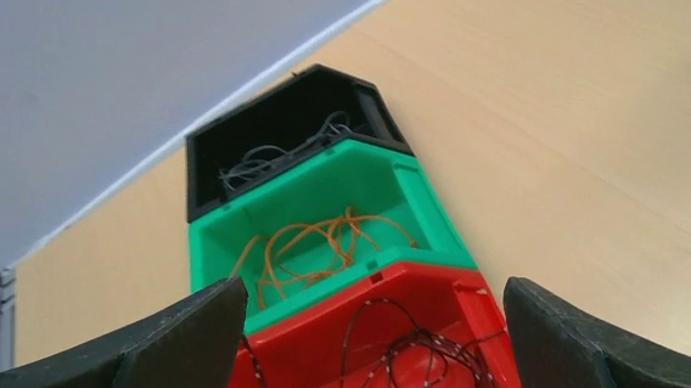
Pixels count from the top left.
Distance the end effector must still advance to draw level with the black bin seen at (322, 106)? Roughly 11.7in.
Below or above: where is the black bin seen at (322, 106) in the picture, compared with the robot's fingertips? Above.
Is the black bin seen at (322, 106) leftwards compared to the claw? Yes.
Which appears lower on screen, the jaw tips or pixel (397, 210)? The jaw tips.
